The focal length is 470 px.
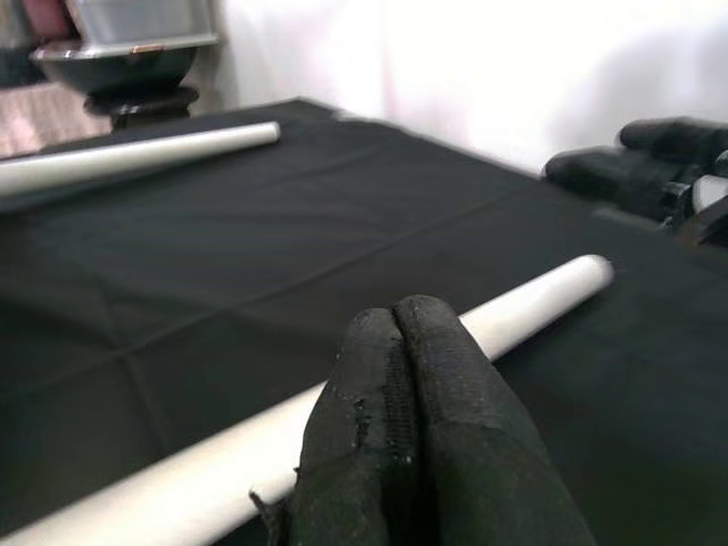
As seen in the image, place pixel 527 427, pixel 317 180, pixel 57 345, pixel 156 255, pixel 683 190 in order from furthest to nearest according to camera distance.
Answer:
pixel 317 180, pixel 156 255, pixel 57 345, pixel 683 190, pixel 527 427

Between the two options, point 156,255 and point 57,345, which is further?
point 156,255

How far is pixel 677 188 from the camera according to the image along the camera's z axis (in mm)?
231

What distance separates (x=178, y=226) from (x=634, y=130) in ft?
1.28

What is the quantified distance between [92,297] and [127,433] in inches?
6.08

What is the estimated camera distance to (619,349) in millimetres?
277

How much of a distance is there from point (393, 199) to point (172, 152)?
1.009 feet

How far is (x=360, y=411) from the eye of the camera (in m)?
0.06

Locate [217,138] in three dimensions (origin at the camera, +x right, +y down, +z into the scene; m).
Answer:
(-0.204, -0.176, 0.634)

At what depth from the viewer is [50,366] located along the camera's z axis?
28.5 cm

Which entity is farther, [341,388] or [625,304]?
[625,304]

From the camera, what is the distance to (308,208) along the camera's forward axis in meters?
0.48

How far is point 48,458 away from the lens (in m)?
0.23

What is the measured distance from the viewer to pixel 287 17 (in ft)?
2.81

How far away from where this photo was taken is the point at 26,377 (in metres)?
0.28

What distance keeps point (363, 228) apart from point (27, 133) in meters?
1.26

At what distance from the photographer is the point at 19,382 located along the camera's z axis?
0.27m

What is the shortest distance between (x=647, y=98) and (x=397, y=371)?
473mm

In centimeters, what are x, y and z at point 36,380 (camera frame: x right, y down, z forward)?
(-19.8, 6.9, 27.4)

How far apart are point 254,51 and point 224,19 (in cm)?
14.7

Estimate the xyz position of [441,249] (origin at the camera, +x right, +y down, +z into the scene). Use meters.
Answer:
(0.064, -0.015, 0.396)

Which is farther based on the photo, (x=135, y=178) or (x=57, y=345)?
(x=135, y=178)

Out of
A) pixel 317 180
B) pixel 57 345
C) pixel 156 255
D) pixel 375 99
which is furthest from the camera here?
pixel 375 99
